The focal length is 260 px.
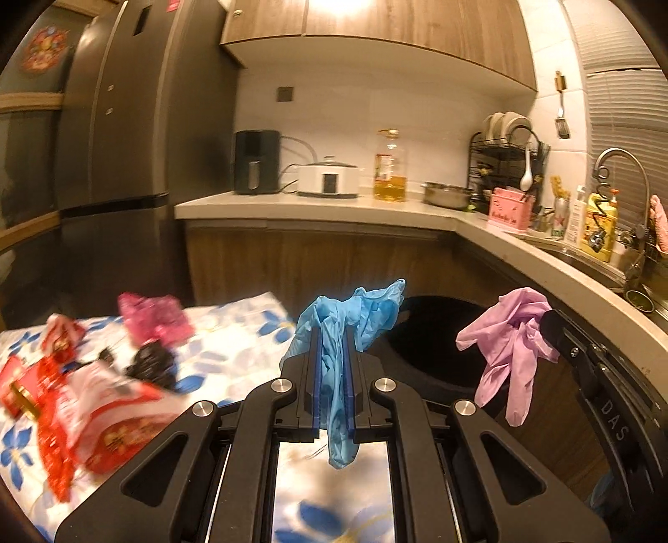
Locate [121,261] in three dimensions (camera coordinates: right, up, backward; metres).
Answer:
(-0.784, 0.044, -0.721)

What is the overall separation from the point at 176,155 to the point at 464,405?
997 mm

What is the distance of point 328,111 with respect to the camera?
1.159 meters

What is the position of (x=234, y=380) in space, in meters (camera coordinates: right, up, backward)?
(-0.133, -0.144, -0.309)

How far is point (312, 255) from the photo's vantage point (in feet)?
2.839

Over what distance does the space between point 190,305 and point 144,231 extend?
363 millimetres

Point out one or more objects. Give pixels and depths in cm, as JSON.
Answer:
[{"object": "bin", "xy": [434, 334], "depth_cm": 43.0}, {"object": "flowered tablecloth", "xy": [234, 334], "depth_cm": 41.5}, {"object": "grey fridge", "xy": [125, 167], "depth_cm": 60.2}, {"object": "pink bag", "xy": [155, 318], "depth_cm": 31.4}, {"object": "dark scrap", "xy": [153, 366], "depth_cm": 20.6}, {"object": "crumpled blue glove", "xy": [359, 318], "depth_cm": 13.2}]

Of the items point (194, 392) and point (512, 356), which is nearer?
point (512, 356)

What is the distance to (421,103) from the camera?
1.130 meters

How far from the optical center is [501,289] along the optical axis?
55.9 cm

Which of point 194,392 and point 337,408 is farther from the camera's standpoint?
point 194,392

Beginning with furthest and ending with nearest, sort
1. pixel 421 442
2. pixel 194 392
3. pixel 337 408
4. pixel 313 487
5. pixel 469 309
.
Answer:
pixel 469 309, pixel 194 392, pixel 313 487, pixel 337 408, pixel 421 442

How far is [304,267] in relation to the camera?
2.884ft

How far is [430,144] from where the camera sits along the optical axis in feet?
3.985

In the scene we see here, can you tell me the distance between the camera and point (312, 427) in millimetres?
66

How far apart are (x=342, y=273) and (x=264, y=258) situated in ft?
0.895

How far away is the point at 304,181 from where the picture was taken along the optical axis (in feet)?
3.378

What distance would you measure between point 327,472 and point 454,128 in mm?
1563
